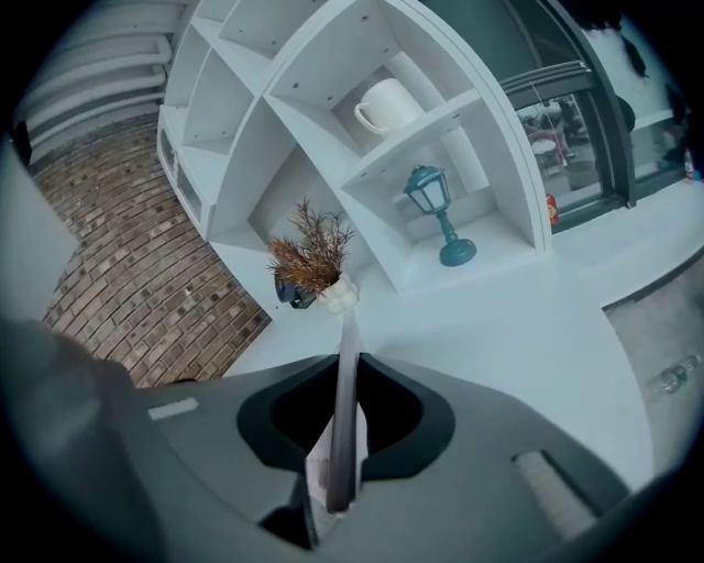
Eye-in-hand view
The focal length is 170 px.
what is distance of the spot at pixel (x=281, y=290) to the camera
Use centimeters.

65.6

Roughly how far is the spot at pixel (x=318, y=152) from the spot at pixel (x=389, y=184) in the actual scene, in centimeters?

28.9

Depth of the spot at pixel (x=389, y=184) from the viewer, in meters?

0.479

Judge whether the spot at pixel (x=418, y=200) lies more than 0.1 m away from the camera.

Yes.

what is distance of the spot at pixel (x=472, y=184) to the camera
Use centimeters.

37.4

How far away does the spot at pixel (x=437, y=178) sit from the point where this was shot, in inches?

8.8

